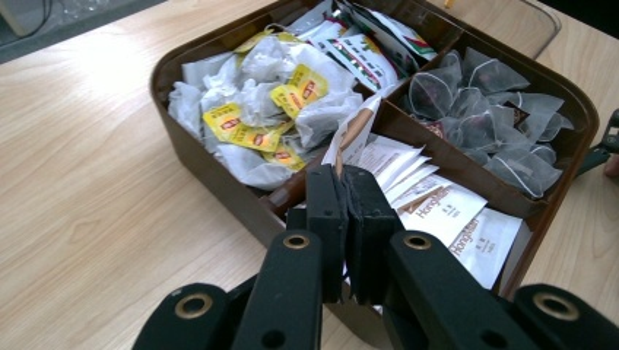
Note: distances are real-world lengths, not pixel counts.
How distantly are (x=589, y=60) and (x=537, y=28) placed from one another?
0.234 feet

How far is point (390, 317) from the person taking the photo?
76mm

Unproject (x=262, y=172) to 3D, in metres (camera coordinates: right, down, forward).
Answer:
(-0.028, -0.001, 0.186)

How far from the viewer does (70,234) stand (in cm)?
20.8

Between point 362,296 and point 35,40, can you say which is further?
point 35,40

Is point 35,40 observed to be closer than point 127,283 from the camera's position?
No

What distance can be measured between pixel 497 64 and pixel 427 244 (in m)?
0.260

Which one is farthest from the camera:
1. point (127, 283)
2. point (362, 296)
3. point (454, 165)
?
point (454, 165)

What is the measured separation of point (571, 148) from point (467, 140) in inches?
2.96

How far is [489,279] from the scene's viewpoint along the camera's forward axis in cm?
18.1

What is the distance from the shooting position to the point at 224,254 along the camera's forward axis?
8.36 inches

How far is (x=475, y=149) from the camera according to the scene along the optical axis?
23.2 cm

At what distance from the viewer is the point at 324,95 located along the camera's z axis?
0.768 ft

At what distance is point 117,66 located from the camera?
28.9 cm

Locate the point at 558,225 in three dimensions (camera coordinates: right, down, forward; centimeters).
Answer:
(20.3, 4.1, 25.7)

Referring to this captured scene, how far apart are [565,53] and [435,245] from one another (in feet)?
1.492

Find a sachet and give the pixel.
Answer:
(354, 131)

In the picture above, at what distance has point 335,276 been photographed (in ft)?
0.266
